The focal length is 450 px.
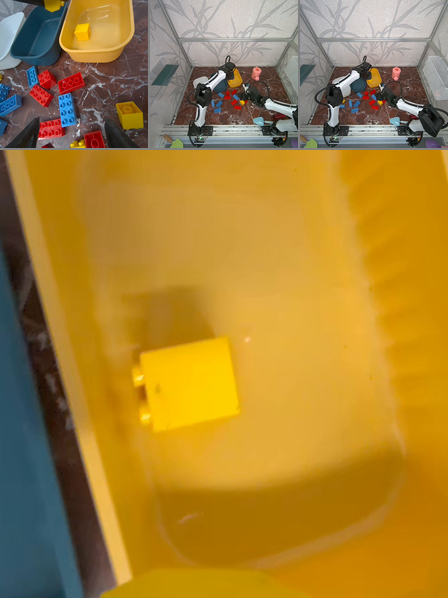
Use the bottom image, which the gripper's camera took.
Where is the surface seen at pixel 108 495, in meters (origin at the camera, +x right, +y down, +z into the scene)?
(-0.039, 0.038, 0.149)

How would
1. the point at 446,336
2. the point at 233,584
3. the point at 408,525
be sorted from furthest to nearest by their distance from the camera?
the point at 408,525 → the point at 446,336 → the point at 233,584

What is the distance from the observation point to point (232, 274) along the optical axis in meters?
0.225

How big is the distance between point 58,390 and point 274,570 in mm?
133

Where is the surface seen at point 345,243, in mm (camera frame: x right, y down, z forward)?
(63, -63, 237)

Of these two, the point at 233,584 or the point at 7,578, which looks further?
the point at 7,578

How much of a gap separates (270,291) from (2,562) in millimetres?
176

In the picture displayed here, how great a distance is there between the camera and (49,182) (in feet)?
0.568

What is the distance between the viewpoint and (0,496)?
20.2 centimetres

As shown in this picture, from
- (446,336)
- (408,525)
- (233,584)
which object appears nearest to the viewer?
(233,584)

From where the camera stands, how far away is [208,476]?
21.9 centimetres

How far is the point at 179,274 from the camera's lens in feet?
0.722

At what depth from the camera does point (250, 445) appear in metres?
0.224

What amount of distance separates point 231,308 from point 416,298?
8.6cm

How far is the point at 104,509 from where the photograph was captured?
0.149 metres

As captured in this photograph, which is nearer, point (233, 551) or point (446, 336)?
point (446, 336)

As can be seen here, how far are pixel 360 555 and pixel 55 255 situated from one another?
18.4 centimetres

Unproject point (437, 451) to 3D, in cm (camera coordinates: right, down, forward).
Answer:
(10.2, 3.5, 21.7)

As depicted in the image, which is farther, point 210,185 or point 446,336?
point 210,185

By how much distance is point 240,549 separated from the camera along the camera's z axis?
220mm

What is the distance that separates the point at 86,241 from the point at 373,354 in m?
0.154

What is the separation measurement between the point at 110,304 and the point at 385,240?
0.135m

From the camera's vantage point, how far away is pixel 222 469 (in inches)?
8.68
